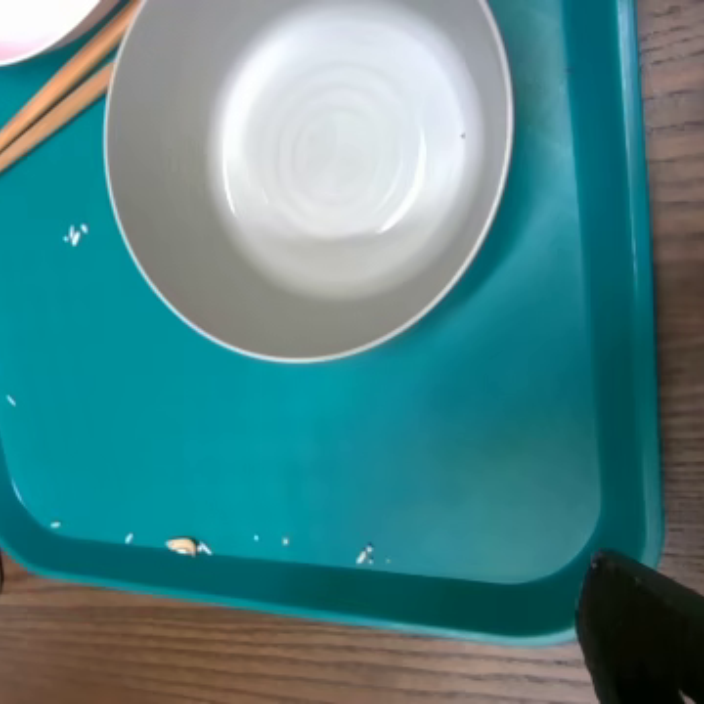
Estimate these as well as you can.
(1) After going 40cm forward, am I still short of the bowl at pixel column 309, row 118?
Solution: no
(2) How do I reposition the tool tip sideways and up or down so it's aimed at the bowl at pixel column 309, row 118, in cm?
Solution: 1.2cm right and 5.4cm up, then it's aligned.
(3) Tell me how far the end effector's fingertips are from the teal tray at pixel column 454, row 448. [cm]
Solution: Distance is 13.6cm.
